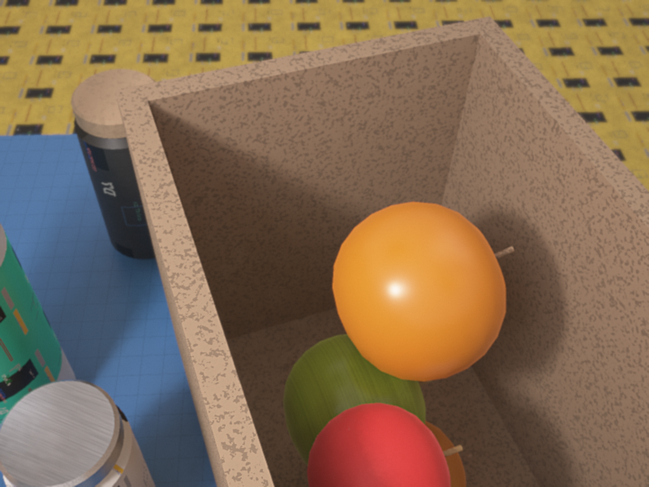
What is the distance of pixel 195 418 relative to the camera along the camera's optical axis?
46.4 centimetres

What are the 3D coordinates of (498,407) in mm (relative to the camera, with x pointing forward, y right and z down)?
(466, 115, 108)

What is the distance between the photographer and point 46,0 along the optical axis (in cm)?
230.9

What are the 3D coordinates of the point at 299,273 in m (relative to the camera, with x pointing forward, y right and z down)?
(0.471, -0.016, 0.020)

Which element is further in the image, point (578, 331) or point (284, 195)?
point (284, 195)

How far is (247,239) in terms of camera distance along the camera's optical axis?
42.6 cm

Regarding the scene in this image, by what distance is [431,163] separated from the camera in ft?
1.426

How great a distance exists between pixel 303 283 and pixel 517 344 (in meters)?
0.147

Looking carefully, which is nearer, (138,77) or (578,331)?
(578,331)

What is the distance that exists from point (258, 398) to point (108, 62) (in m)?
1.858

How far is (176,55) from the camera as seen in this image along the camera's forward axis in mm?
2138

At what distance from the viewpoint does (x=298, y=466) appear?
0.442 m

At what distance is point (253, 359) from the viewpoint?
19.27 inches

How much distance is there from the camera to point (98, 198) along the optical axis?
1.651 ft

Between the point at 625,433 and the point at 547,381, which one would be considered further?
the point at 547,381

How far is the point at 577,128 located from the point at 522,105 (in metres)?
0.035

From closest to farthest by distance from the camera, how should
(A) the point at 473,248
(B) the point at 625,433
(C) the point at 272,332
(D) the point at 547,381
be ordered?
(A) the point at 473,248
(B) the point at 625,433
(D) the point at 547,381
(C) the point at 272,332

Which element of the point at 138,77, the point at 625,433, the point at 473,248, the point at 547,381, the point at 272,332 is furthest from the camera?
the point at 272,332

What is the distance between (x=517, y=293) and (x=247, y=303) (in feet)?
0.584

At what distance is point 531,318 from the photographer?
0.394 metres

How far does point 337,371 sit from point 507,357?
148 millimetres

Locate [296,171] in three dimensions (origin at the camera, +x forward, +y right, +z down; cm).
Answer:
(39.8, -1.6, -4.0)

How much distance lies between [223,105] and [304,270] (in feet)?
0.511
